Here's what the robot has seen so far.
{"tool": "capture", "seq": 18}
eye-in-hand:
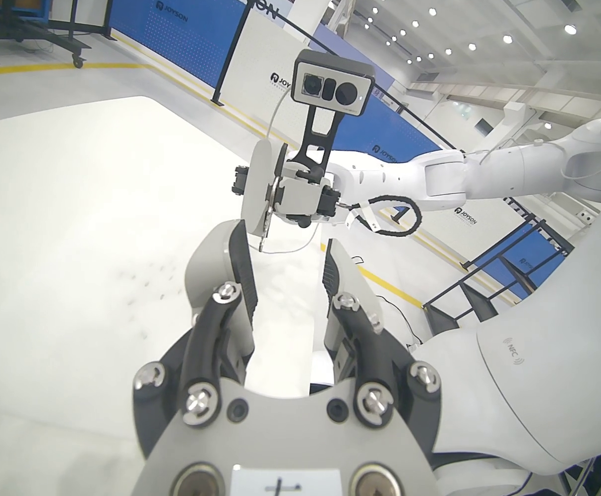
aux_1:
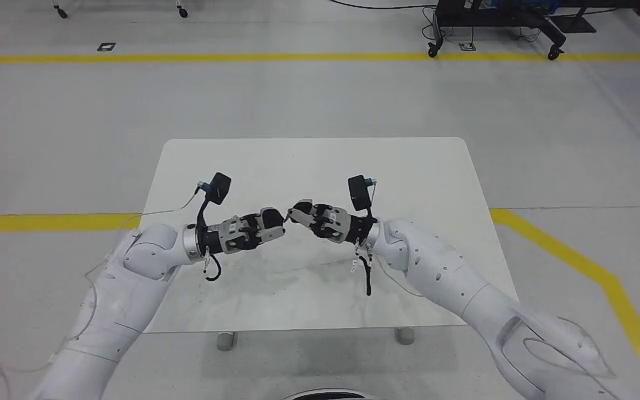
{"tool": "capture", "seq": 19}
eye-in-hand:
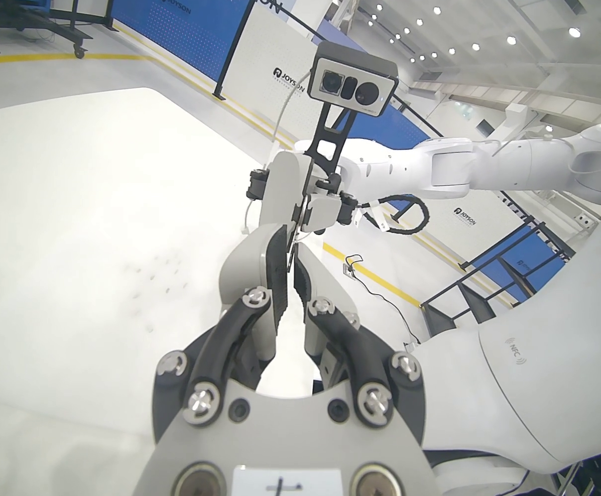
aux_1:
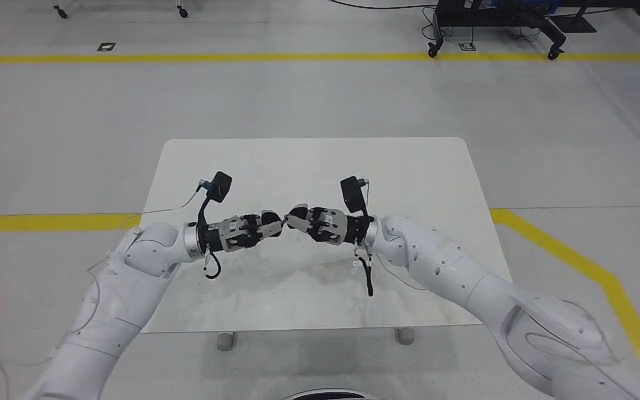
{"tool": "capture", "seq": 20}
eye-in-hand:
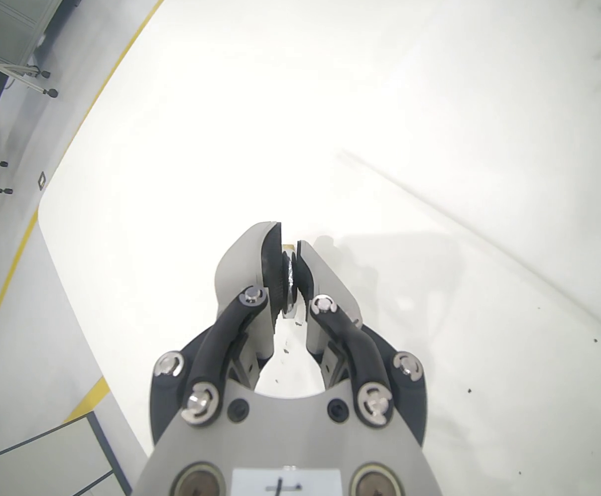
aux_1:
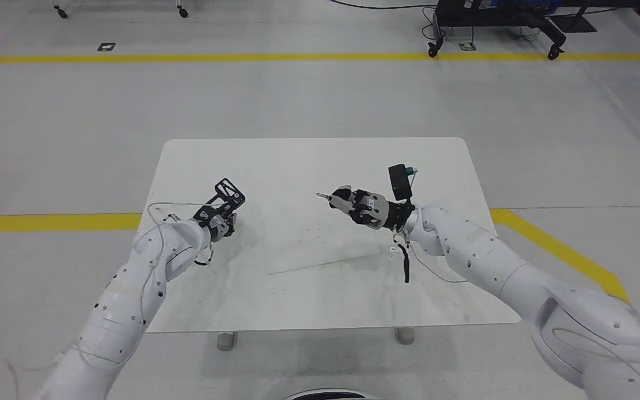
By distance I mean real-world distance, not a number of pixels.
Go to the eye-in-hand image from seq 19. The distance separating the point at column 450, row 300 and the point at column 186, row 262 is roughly 9.8 feet.
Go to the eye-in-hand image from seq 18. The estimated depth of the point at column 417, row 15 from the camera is 15.1 feet.
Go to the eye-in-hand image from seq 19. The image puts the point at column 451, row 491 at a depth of 1.1 feet.
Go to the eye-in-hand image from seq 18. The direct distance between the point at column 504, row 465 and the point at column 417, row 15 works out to 23.1 feet.
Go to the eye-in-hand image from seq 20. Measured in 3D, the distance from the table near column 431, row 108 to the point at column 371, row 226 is 0.3 feet.
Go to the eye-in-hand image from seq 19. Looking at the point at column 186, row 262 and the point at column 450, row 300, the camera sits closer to the point at column 186, row 262.
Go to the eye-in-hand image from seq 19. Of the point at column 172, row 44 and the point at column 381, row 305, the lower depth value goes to the point at column 381, row 305.
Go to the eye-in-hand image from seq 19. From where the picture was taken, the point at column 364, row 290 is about 6.5 feet away.
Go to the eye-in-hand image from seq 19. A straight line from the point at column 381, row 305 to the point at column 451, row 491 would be 5.5 feet long.
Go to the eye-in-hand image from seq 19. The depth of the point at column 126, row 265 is 0.9 feet.
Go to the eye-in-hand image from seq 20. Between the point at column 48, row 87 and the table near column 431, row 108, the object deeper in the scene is the point at column 48, row 87.
